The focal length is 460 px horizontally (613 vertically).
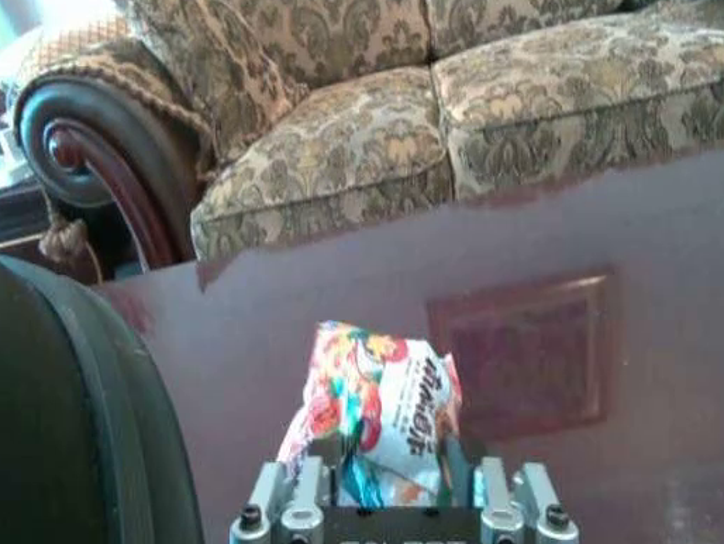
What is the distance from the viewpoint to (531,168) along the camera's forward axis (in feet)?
2.630

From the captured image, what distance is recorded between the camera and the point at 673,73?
760 mm

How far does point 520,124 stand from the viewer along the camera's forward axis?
2.601 ft

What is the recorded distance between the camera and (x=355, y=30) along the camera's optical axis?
4.318 ft

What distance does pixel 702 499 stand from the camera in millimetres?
201

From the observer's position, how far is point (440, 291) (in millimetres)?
378

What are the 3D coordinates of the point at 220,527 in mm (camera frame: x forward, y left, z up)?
(247, 78, -106)

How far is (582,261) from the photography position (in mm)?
365

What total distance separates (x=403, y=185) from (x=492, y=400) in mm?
595

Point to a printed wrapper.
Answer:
(381, 403)

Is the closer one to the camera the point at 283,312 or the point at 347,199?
the point at 283,312

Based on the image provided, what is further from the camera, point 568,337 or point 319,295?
point 319,295

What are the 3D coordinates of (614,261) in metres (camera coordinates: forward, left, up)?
(0.354, -0.196, 0.006)

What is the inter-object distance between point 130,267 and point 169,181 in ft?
0.795

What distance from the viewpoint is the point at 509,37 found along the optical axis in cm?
124.3

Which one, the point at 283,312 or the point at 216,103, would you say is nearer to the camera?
the point at 283,312

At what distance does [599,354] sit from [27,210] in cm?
123.1

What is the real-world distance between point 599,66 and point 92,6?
1.723 meters
